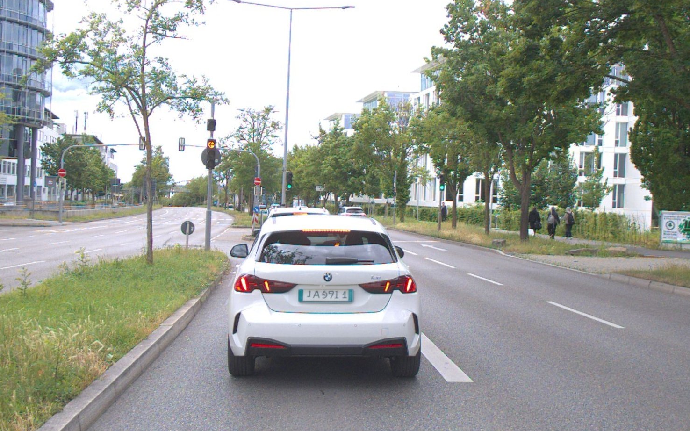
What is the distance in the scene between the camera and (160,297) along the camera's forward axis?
1080cm

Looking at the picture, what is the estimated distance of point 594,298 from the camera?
13.9m

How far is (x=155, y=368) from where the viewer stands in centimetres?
733

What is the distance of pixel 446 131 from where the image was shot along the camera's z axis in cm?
3996

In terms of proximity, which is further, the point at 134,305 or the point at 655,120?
the point at 655,120

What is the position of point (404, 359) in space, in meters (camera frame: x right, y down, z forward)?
(0.54, 1.24, 6.86)

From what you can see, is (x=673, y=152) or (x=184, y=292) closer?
(x=184, y=292)

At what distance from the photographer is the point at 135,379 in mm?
6574

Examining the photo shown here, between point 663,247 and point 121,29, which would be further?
point 663,247

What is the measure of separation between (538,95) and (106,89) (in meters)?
11.1

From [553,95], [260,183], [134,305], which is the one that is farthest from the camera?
[260,183]

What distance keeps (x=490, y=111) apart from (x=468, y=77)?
109 inches

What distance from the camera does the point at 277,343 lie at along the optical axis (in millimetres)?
6487

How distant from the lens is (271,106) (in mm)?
79133

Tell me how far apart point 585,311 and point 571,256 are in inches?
561

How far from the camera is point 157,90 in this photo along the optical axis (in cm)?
1575

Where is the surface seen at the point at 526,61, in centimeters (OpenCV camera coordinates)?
(478, -387, 2005)

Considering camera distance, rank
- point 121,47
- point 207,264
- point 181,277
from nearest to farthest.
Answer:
point 181,277
point 121,47
point 207,264

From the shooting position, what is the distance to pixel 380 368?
6520 mm

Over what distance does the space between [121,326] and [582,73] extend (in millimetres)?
16290

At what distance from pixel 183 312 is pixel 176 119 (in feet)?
18.4

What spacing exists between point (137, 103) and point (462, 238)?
2263cm

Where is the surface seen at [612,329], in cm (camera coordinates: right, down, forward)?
(358, 146, 1025)
